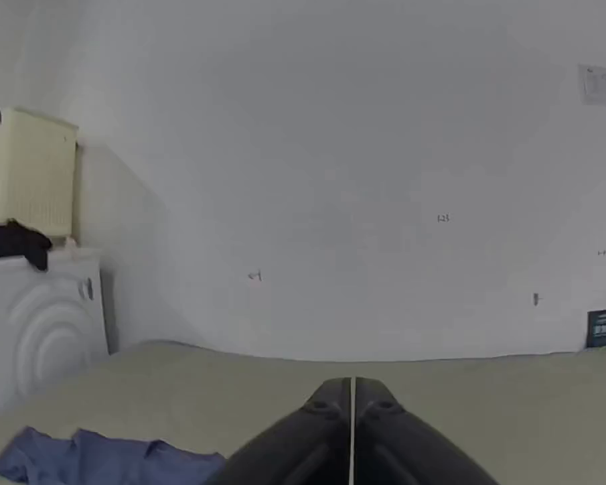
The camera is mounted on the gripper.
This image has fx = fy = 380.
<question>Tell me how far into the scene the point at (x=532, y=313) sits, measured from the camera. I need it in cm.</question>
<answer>It's roughly 113.1 cm from the lens.</answer>
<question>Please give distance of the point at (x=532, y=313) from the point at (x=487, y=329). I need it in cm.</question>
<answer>Straight line: 17.3 cm.</answer>
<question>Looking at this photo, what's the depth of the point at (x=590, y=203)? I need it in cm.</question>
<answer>Roughly 107.4 cm from the viewpoint.</answer>
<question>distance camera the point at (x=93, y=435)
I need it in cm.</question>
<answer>Depth: 63.0 cm.</answer>
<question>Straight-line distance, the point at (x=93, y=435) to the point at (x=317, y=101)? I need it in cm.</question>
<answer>~117.1 cm</answer>
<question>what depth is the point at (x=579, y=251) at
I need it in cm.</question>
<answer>The point at (x=579, y=251) sits about 109.0 cm away.</answer>
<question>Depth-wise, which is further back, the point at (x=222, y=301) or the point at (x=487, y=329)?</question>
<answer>My answer is the point at (x=222, y=301).</answer>
